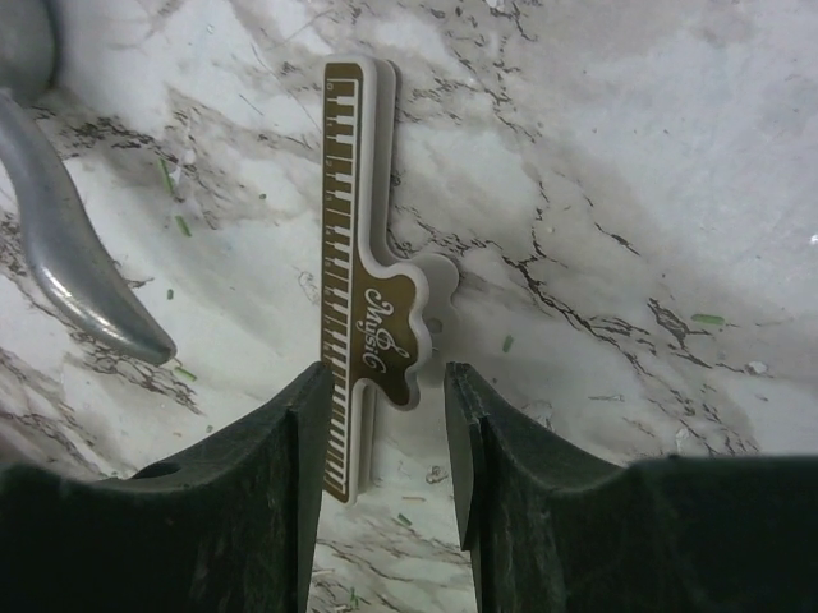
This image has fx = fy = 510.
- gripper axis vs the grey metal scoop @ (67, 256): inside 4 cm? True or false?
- False
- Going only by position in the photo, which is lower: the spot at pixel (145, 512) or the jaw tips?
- The spot at pixel (145, 512)
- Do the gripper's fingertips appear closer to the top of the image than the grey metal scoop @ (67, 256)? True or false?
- False
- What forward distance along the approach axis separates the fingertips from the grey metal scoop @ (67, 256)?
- 2.1 cm
